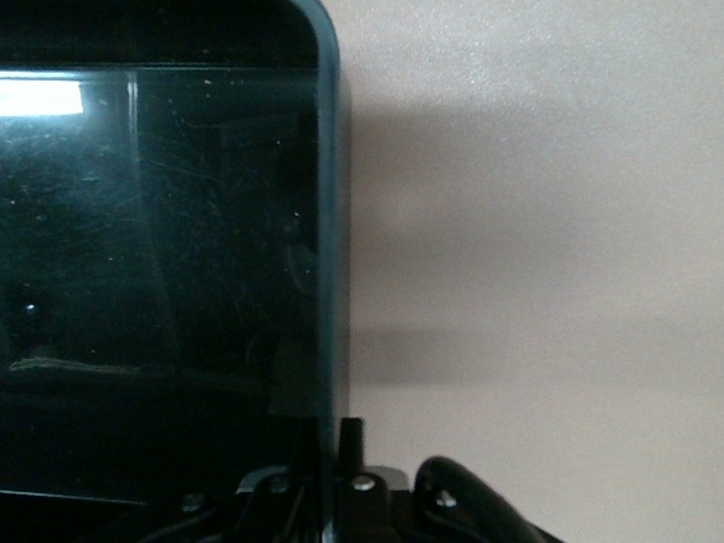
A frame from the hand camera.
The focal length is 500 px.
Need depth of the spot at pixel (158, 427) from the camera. Around 0.252 m.
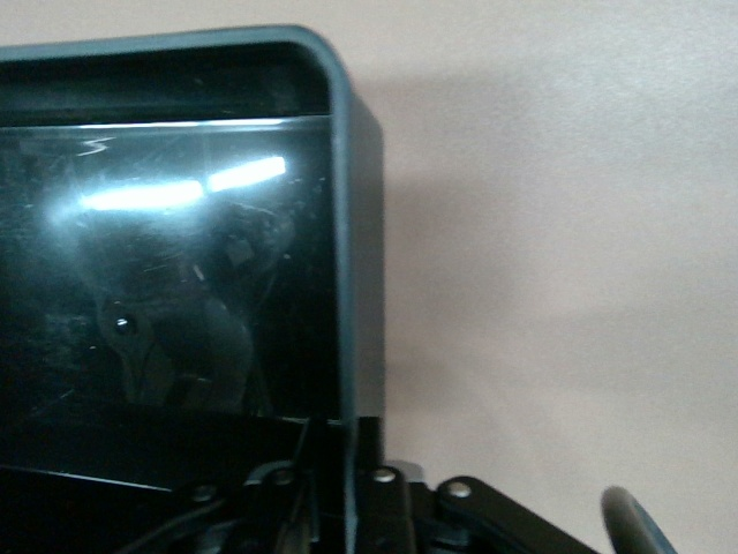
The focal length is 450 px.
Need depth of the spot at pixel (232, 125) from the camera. Around 0.188 m.
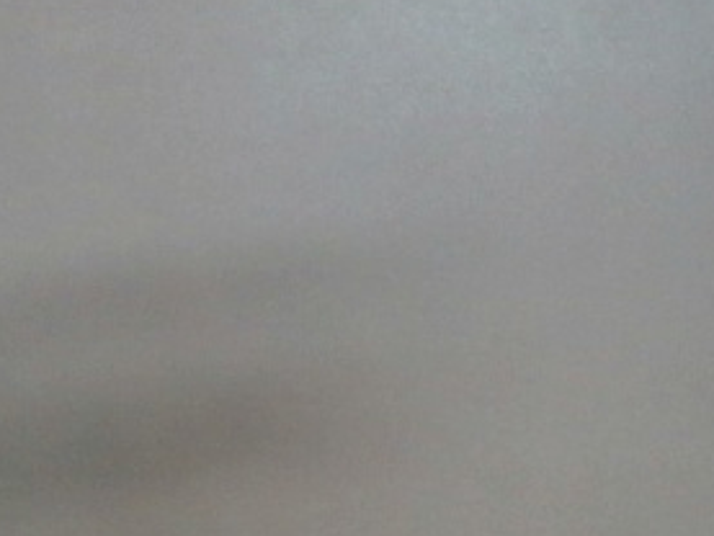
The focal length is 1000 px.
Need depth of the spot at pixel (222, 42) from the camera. Around 0.603 m.
